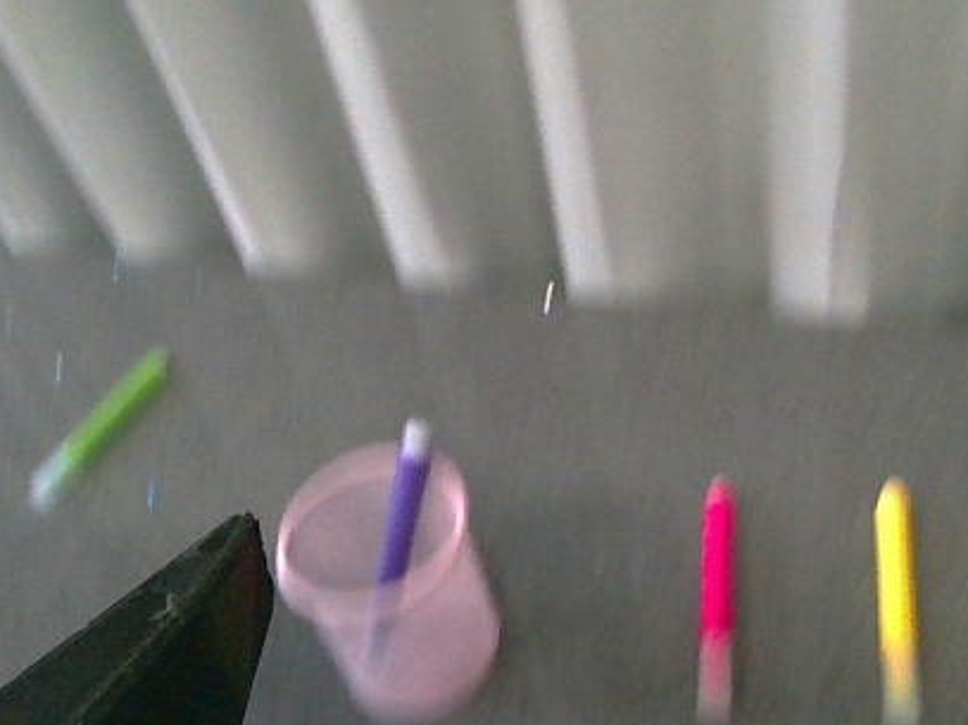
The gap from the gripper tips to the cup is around 34.9 centimeters.
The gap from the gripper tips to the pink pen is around 39.8 centimeters.
